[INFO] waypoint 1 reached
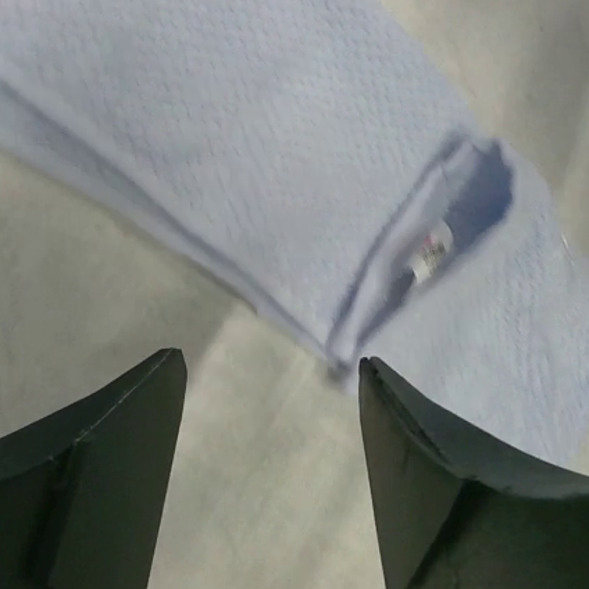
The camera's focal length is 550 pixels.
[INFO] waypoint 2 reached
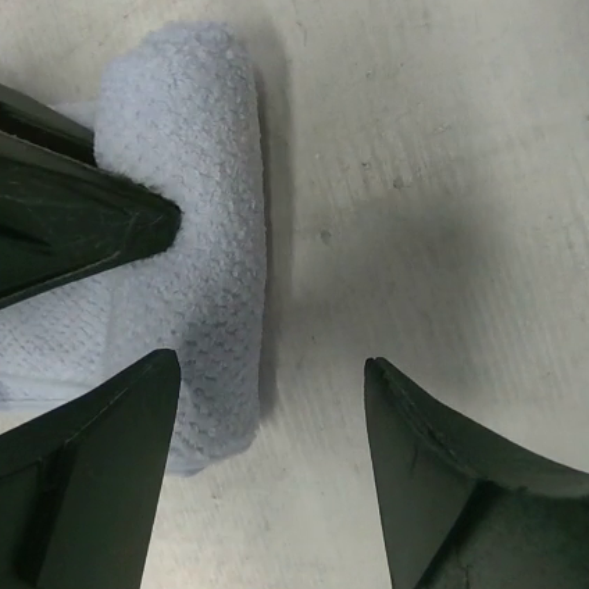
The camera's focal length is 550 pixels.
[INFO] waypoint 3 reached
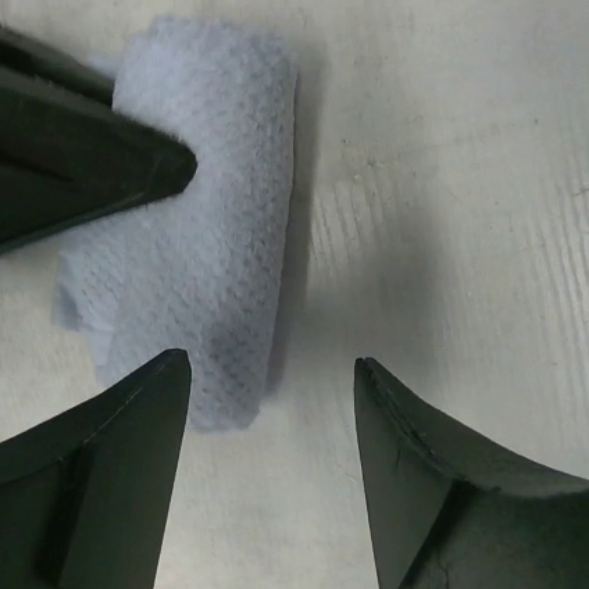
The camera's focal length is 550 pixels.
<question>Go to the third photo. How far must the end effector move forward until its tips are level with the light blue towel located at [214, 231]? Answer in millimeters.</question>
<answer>46 millimetres</answer>
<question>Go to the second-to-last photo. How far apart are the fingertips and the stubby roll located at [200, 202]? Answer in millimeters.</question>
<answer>50 millimetres</answer>
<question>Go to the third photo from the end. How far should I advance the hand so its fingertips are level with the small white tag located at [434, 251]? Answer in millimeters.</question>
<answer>90 millimetres</answer>
